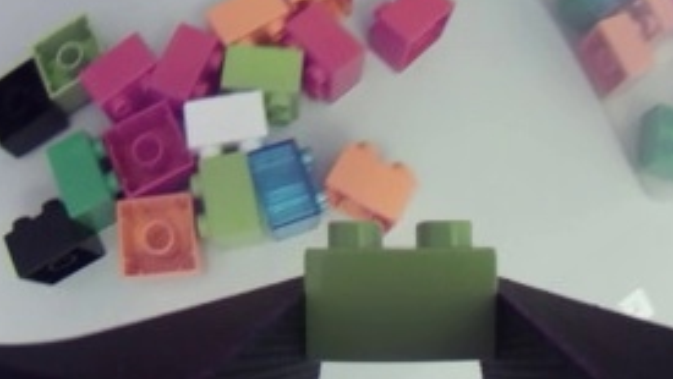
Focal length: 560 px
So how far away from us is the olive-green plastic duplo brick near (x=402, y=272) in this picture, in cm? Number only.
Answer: 9.2
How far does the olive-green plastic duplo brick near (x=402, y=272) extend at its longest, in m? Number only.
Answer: 0.033
